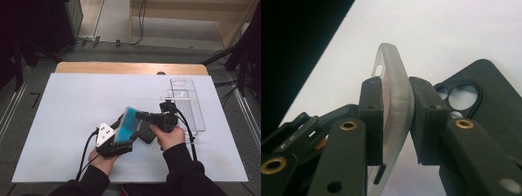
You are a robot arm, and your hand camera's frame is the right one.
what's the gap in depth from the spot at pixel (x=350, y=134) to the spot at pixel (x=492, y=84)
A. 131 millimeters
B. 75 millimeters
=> A
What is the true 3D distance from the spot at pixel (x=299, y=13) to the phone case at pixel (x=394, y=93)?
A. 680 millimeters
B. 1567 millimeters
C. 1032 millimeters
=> A
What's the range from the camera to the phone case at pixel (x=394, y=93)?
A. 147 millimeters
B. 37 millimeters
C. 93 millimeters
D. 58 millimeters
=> C
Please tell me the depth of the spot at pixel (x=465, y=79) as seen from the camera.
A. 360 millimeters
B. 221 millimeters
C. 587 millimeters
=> B
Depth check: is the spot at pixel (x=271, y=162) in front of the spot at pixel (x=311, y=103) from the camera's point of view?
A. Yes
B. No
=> A
